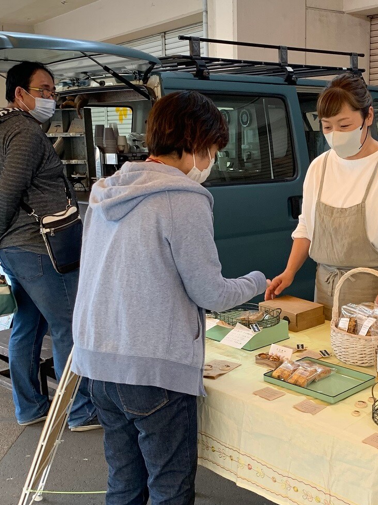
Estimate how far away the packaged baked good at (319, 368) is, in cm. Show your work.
Edges: (300, 360), (330, 374)
True span ≈ 11.4 cm
Span in the image = √((330 − 300)² + (374 − 360)²) = 33 px
Focal length ≈ 620 px
Distance = focal length × true span / span in the image = 620 × 11.4 / 33 = 214.2 cm
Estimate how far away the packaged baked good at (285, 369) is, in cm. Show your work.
Edges: (292, 361), (276, 379)
True span ≈ 8.2 cm
Span in the image = √((292 − 276)² + (379 − 361)²) = 24 px
Distance = focal length × true span / span in the image = 620 × 8.2 / 24 = 211.8 cm
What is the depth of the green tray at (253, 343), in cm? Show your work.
Edges: (206, 337), (288, 330)
True span ≈ 33.4 cm
Span in the image = √((288 − 206)² + (337 − 330)²) = 82 px
Distance = focal length × true span / span in the image = 620 × 33.4 / 82 = 252.5 cm
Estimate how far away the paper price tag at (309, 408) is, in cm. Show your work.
Edges: (293, 407), (326, 406)
True span ≈ 10.2 cm
Span in the image = √((326 − 293)² + (407 − 406)²) = 33 px
Distance = focal length × true span / span in the image = 620 × 10.2 / 33 = 191.6 cm
